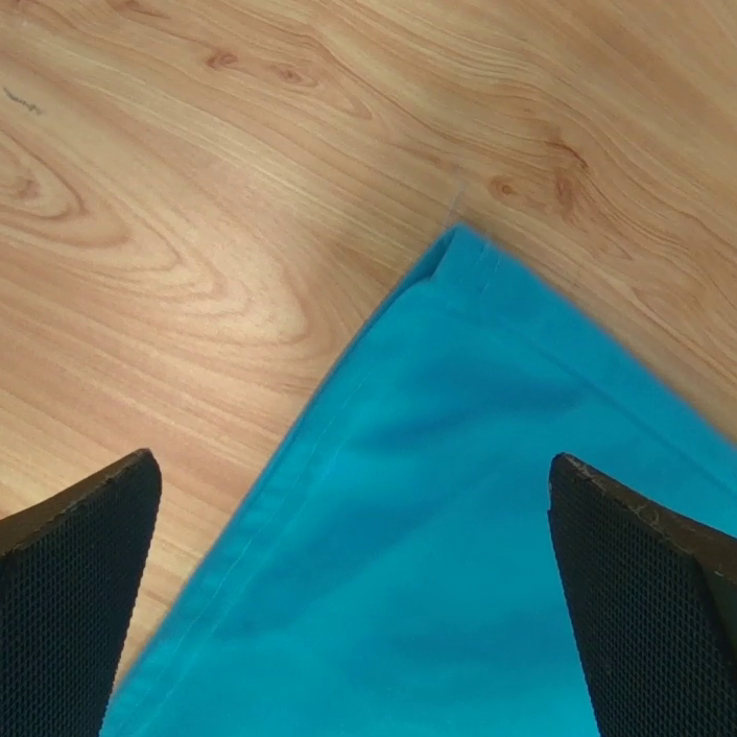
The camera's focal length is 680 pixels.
What's the forward offset of the fabric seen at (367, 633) from the fingertips along the tool axis? -> Around 0.6 inches
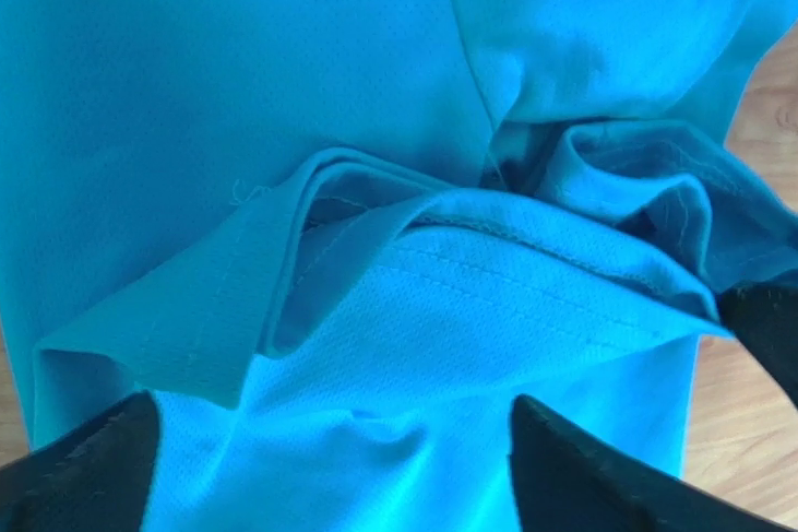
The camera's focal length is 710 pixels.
What's the forward offset of the teal-blue fabric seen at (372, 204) from the fingertips along the tool axis? -> Around 1.5 inches
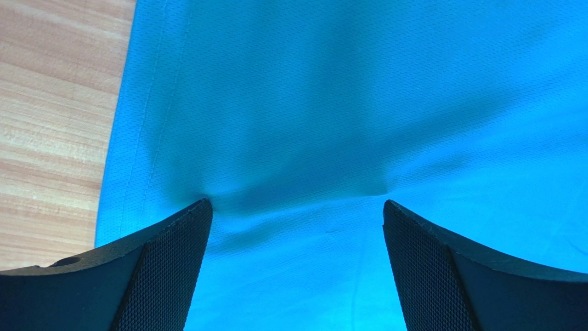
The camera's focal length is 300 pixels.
What's the forward offset of the fabric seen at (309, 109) from the fingertips along the tool axis? -> Around 0.9 inches
